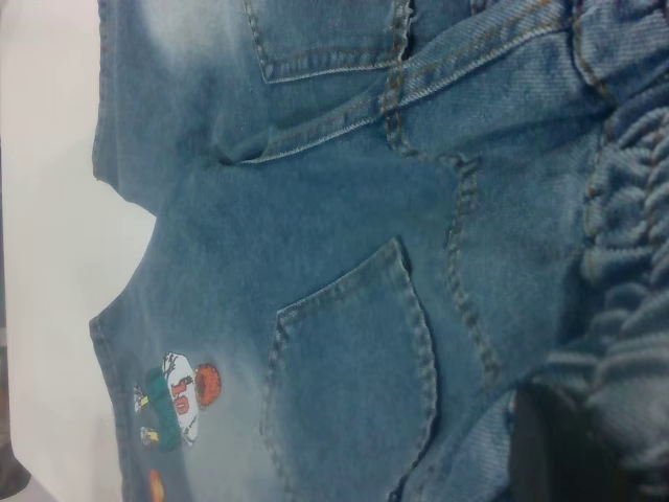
The spot at pixel <243, 137> has a depth from the camera of 362 millimeters.
In this image, the depth of the spot at pixel <319, 161> is roughly 305 millimeters.
Along the camera's viewing axis, the spot at pixel <66, 187> is 648 millimeters out.
The camera is separated from the spot at pixel <164, 37> by 410 millimeters.
The spot at pixel <230, 246> lies at roughly 347 millimeters from the camera.
In the comparison between the spot at pixel <90, 158> and the spot at pixel <28, 207>, the closer to the camera is the spot at pixel <90, 158>.
